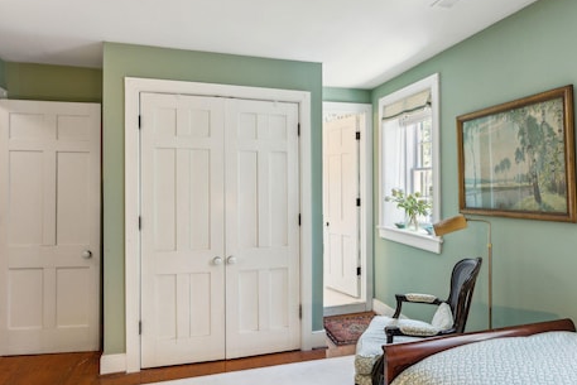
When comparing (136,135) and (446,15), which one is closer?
(446,15)

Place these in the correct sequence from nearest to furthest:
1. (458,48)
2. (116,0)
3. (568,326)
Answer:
(568,326) → (116,0) → (458,48)

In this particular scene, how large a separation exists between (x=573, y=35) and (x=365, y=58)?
154 cm

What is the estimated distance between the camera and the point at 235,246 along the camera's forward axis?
3082 mm

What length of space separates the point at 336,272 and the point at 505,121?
9.12ft

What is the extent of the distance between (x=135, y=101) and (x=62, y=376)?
6.91 ft

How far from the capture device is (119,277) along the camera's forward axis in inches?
114

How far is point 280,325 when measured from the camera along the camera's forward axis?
10.4ft

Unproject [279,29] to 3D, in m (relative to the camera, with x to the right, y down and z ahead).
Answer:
(-0.06, -1.15, 2.61)

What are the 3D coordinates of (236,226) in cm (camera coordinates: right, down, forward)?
(-43, 28, 309)

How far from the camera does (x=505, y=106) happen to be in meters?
2.36

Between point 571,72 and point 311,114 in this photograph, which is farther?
point 311,114

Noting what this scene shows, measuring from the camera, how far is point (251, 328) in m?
3.11

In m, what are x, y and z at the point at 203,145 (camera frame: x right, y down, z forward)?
(-0.68, -0.38, 3.01)

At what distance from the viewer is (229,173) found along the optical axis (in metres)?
3.07

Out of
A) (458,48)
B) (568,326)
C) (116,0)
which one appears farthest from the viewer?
(458,48)

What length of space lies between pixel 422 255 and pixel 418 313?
0.54 meters

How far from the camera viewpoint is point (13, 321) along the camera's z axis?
3.16 meters

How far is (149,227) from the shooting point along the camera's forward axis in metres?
2.93

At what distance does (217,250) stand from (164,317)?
649 millimetres

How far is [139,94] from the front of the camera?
289cm

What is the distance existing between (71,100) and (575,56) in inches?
148

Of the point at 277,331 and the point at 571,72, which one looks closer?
the point at 571,72
